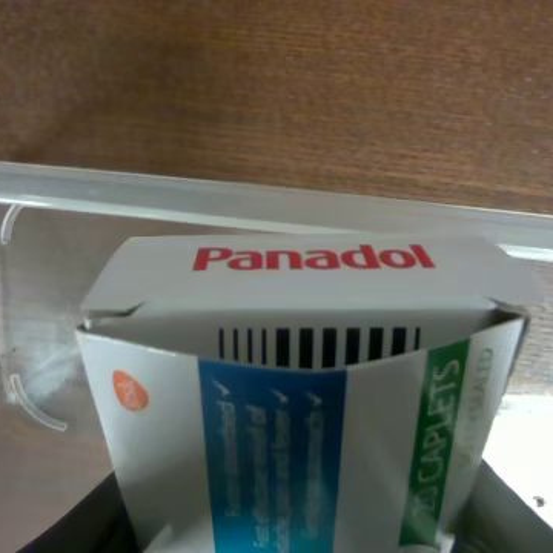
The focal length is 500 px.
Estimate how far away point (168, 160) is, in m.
0.175
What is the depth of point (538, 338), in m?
0.179
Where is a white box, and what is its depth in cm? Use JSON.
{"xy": [311, 455], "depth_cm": 6.2}
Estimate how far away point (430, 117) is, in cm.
16.3
